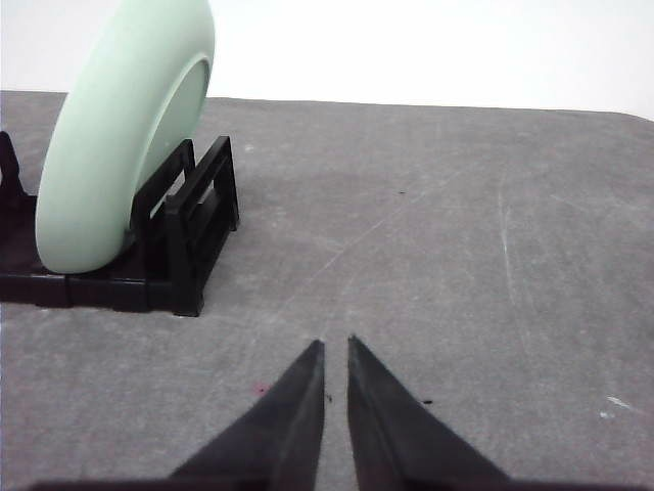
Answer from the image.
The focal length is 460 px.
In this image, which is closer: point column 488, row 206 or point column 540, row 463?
Pretty sure it's point column 540, row 463.
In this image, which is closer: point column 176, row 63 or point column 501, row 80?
Pretty sure it's point column 176, row 63.
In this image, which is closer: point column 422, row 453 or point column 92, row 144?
Pretty sure it's point column 422, row 453.
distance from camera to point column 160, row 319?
About 29.8 centimeters.
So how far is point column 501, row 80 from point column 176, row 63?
About 55.3 centimeters, straight-line.
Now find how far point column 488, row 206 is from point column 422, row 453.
Approximately 39.4 centimeters.
